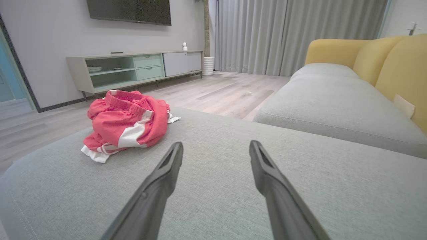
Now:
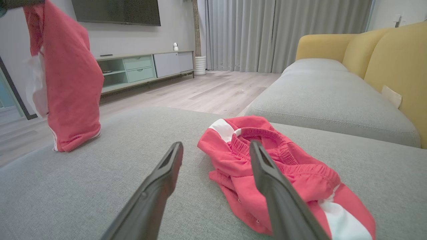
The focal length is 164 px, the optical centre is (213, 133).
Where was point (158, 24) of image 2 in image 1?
[169, 24]
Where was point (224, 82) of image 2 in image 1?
[231, 84]
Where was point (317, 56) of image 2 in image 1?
[327, 61]
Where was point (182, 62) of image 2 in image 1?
[191, 62]
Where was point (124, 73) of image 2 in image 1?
[133, 71]
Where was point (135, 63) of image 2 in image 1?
[145, 61]
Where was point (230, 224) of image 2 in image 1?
[245, 229]
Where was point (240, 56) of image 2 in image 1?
[248, 58]
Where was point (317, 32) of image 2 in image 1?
[328, 37]
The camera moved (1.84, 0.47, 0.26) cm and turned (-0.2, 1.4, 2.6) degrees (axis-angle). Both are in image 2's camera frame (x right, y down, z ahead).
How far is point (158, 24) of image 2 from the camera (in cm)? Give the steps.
Match in image 1: (169, 24)
Lens distortion: small
Corrected for the turn = (169, 24) rotated by (0.2, -1.4, -2.6) degrees = (160, 25)
Disparity in x = 160 - 158 = 2 px, too small to triangulate
Depth ≈ 259.9 cm
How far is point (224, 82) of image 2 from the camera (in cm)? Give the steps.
Match in image 1: (231, 84)
Lens distortion: small
Corrected for the turn = (231, 84) rotated by (0.2, -1.4, -2.6) degrees = (225, 83)
Disparity in x = 225 - 224 = 1 px, too small to triangulate
Depth ≈ 276.1 cm
